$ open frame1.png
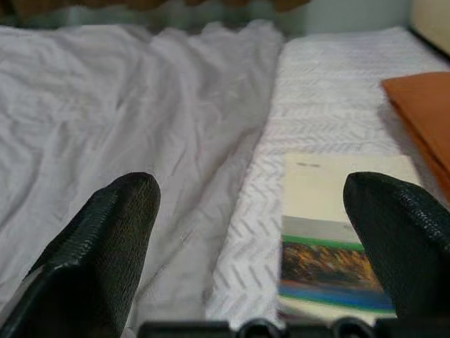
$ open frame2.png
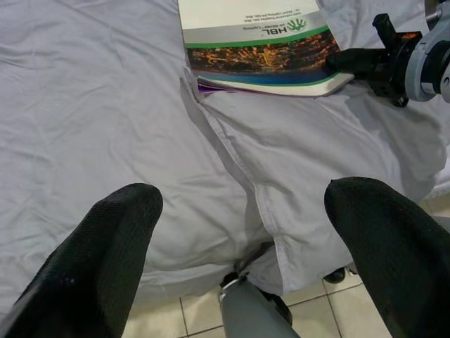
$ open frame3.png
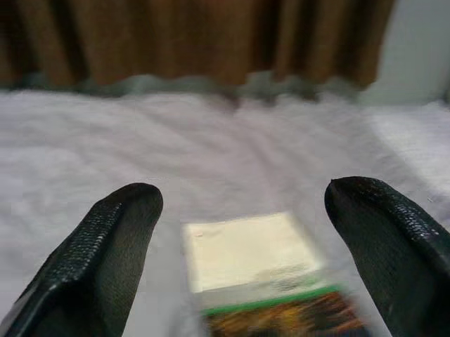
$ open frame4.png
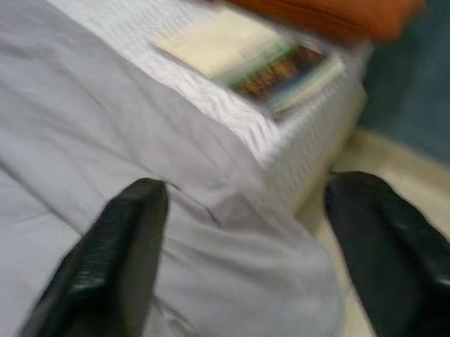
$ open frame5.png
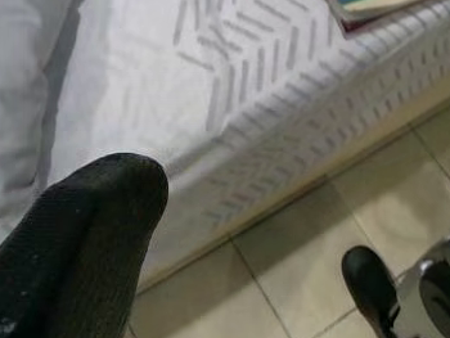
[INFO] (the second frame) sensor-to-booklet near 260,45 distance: 38.1 centimeters
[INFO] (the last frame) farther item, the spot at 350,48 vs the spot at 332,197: The spot at 332,197
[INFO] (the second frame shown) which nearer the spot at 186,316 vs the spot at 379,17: The spot at 379,17
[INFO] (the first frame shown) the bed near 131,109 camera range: 68.8 centimeters
